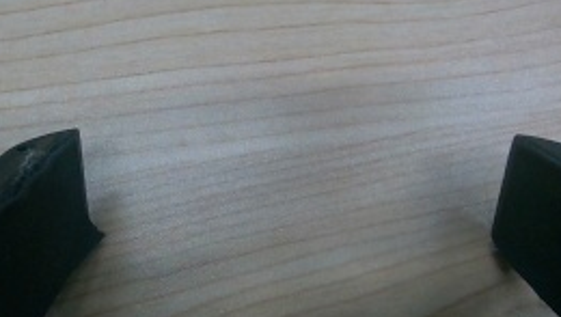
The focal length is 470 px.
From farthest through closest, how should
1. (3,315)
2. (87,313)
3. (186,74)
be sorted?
1. (186,74)
2. (87,313)
3. (3,315)

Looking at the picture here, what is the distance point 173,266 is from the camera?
0.10 metres

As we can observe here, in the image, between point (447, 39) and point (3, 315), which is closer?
point (3, 315)

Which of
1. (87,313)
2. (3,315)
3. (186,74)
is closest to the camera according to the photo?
(3,315)

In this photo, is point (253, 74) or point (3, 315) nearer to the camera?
point (3, 315)

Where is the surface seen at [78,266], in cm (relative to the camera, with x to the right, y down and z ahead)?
(-3.9, 2.1, 9.0)

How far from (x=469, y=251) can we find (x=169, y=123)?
71 mm

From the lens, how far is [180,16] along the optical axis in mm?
121

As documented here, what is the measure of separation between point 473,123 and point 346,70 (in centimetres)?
3.2

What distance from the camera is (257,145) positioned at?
0.11m

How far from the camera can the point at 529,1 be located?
5.13 inches

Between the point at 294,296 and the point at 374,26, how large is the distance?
72mm

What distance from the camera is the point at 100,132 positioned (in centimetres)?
10.6

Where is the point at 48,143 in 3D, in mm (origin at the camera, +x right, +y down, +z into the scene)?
(-41, -3, 79)

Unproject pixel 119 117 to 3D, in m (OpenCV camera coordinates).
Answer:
(-0.038, -0.010, 0.108)

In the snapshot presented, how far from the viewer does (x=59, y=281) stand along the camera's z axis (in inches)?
3.05

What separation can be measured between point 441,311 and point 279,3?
84 millimetres

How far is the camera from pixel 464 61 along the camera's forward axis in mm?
121

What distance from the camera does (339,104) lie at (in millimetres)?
113

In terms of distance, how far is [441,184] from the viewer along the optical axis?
0.350 ft

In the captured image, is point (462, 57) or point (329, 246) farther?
point (462, 57)

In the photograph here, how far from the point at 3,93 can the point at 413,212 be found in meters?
0.10

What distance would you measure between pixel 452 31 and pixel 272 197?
6.6 cm
